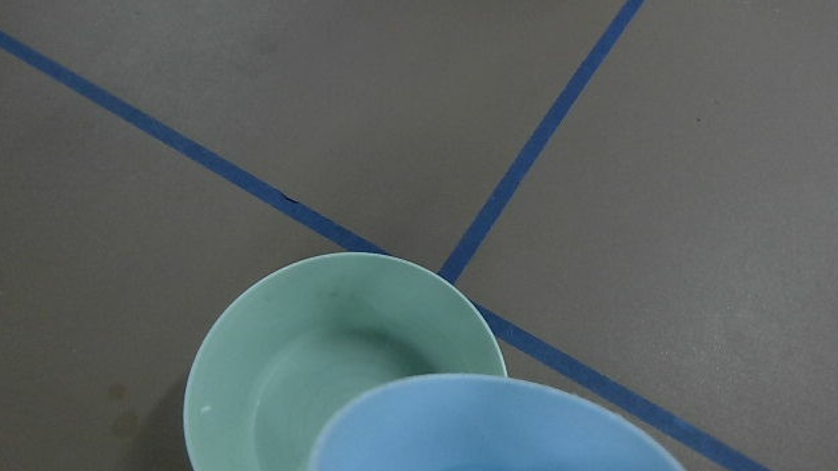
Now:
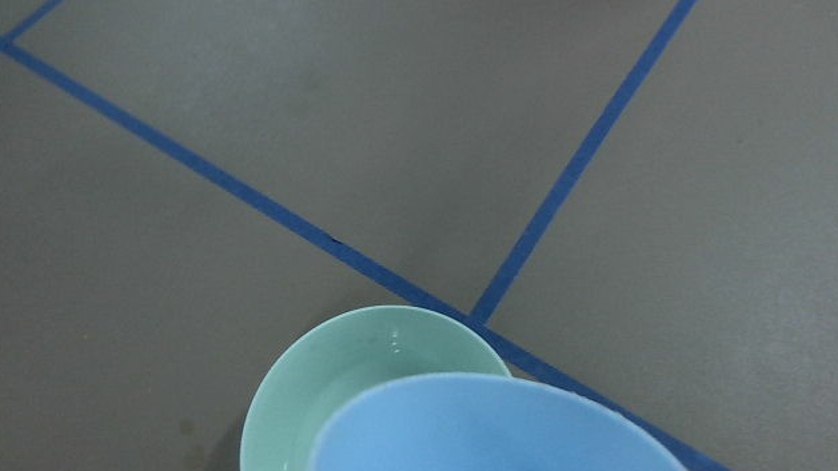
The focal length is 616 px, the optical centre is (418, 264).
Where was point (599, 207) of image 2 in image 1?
[567, 176]
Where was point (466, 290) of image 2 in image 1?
[431, 252]
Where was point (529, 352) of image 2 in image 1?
[498, 316]
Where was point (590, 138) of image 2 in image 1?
[555, 110]
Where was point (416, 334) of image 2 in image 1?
[383, 286]
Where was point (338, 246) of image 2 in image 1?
[293, 206]
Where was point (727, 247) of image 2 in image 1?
[694, 218]
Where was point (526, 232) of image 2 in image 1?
[493, 198]
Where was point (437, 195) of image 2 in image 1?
[399, 159]
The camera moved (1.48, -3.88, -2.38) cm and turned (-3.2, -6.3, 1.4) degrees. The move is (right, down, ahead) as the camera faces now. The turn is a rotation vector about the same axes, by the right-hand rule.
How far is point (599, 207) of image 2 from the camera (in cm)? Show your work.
Match in image 1: (567, 176)
Lens distortion: small
Corrected for the turn = (567, 176) rotated by (3.2, 6.3, -1.4) degrees = (640, 132)
Parallax in y = 132 - 207 = -75 px
Pixels from centre = 132 - 264 = -132 px
Depth = (focal length · move down - pixels from centre · move ahead) / parallax = (616 · (-3.88) - (-132) · (-2.38)) / (-75) = (-2390.08 - 314.16) / (-75) = -2704.24 / (-75) = 36.1 cm
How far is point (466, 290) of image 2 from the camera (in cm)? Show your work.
Match in image 1: (431, 252)
Lens distortion: small
Corrected for the turn = (431, 252) rotated by (3.2, 6.3, -1.4) degrees = (499, 216)
Parallax in y = 216 - 290 = -74 px
Pixels from centre = 216 - 264 = -48 px
Depth = (focal length · move down - pixels from centre · move ahead) / parallax = (616 · (-3.88) - (-48) · (-2.38)) / (-74) = (-2390.08 - 114.24) / (-74) = -2504.32 / (-74) = 33.8 cm
